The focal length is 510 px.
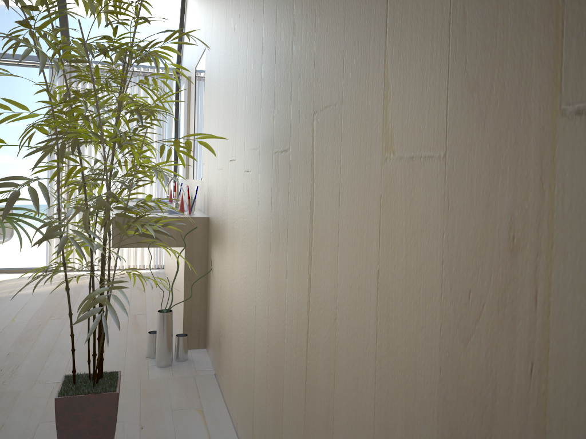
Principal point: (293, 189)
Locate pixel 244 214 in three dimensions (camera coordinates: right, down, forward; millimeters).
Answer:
(-189, 97, 1960)

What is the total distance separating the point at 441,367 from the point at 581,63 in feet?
1.35

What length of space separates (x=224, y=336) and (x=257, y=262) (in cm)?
79

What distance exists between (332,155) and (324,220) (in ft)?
0.47

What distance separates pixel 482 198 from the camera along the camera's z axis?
0.60 m

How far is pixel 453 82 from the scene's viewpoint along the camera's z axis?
66 centimetres

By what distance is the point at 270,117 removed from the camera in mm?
1589

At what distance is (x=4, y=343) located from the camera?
117 inches

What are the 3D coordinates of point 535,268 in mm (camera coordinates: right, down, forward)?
(246, 81, 514)

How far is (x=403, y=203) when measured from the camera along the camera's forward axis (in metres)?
0.77

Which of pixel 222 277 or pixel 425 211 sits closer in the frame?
pixel 425 211

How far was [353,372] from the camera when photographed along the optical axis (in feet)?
3.08

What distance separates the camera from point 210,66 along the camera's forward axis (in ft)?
9.87

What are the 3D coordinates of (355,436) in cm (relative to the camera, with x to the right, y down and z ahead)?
(11, 45, 93)

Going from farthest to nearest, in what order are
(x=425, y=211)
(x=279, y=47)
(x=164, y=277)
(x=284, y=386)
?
(x=164, y=277) > (x=279, y=47) > (x=284, y=386) > (x=425, y=211)

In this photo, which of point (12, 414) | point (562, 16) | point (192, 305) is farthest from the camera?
point (192, 305)

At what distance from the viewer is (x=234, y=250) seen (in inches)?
84.4

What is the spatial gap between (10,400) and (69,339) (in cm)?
83

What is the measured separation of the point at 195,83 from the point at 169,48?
211cm

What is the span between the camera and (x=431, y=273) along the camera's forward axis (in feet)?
2.28

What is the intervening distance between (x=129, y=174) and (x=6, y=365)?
4.97 feet

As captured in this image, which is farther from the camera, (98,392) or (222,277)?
(222,277)
